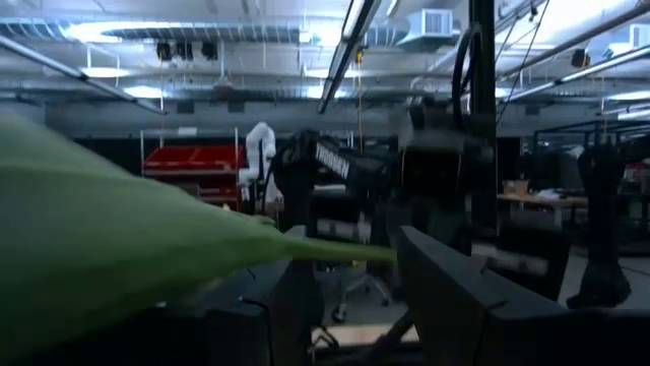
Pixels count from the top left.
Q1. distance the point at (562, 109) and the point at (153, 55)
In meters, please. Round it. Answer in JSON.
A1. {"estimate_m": 6.1}

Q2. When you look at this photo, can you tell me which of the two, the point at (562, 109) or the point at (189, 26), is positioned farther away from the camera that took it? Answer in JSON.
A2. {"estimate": "point at (562, 109)"}

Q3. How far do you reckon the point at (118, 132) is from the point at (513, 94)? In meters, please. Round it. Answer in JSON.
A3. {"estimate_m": 5.8}

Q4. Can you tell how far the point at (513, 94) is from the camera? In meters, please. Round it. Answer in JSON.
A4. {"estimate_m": 4.9}

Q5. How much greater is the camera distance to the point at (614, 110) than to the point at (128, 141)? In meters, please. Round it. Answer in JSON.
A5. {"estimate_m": 0.9}

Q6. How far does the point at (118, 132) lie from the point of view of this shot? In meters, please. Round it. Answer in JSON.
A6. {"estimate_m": 4.6}

